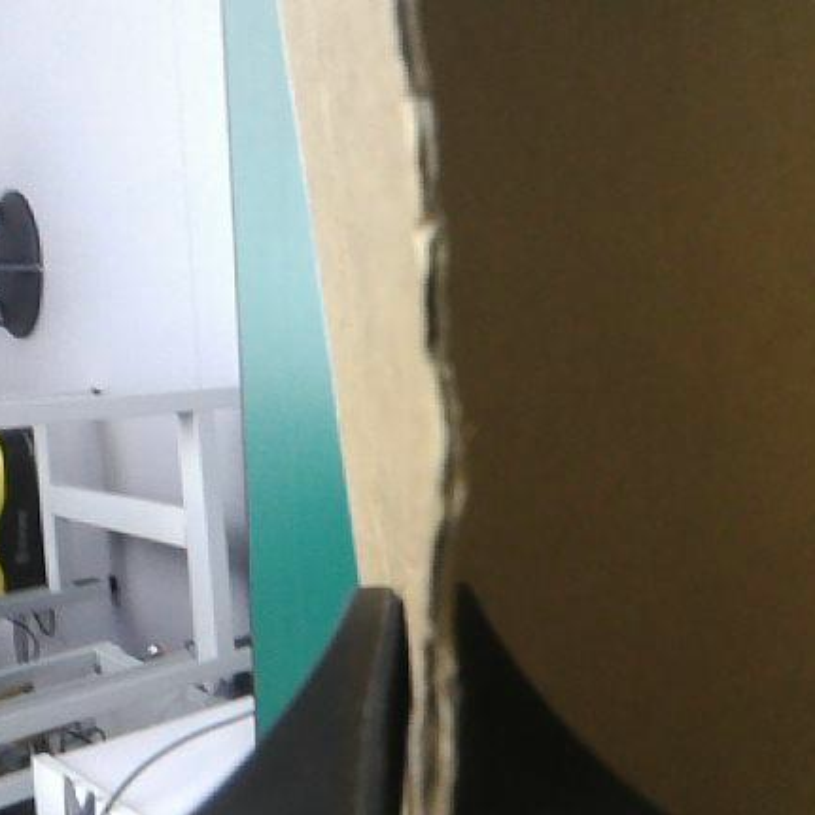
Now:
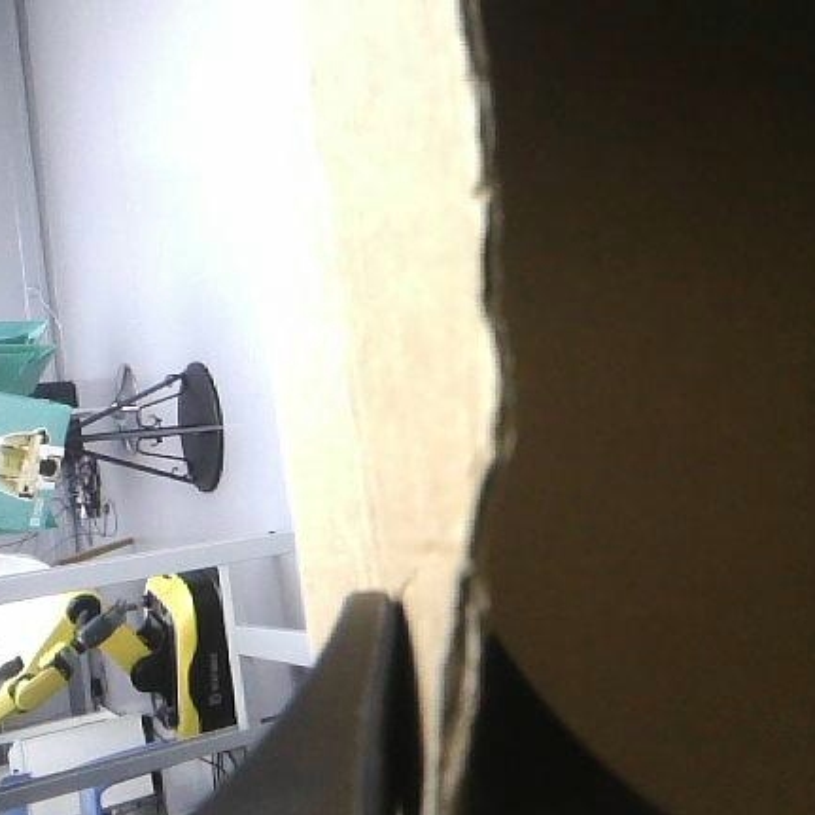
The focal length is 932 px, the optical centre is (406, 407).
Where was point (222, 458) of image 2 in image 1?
[39, 302]
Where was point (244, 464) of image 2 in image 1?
[66, 311]
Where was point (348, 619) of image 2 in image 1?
on the gripper
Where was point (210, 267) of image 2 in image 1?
[38, 86]
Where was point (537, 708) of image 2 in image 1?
on the gripper
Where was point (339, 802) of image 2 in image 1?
on the gripper
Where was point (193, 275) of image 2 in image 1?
[17, 92]
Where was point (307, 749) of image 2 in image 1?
on the gripper
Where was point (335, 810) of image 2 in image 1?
on the gripper
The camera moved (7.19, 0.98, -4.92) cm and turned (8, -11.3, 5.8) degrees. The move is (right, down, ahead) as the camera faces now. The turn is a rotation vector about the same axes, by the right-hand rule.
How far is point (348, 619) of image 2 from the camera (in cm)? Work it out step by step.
Same point in image 1: it moves with the camera, so can't triangulate
Depth by eye ≈ 10.4 cm
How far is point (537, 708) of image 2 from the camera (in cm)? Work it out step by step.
Same point in image 1: it moves with the camera, so can't triangulate
Depth by eye ≈ 8.6 cm
